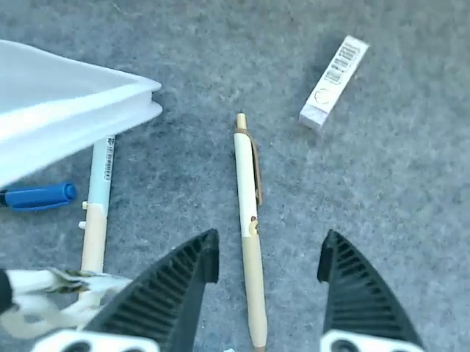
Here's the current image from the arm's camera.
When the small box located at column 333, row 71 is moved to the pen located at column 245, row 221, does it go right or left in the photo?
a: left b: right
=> a
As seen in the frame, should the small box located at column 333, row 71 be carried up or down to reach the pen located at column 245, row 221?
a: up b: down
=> b
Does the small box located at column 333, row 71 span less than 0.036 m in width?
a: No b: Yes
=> b
